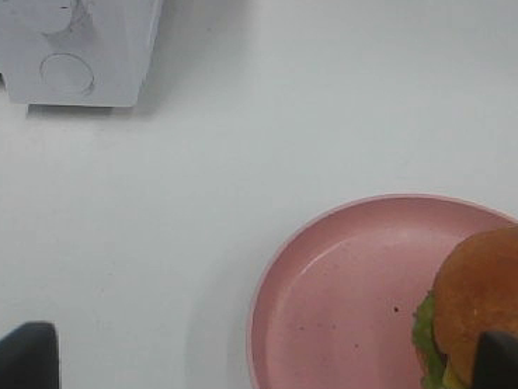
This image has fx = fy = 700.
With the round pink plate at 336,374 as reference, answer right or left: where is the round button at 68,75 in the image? Left
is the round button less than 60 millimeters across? Yes
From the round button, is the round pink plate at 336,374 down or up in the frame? Down
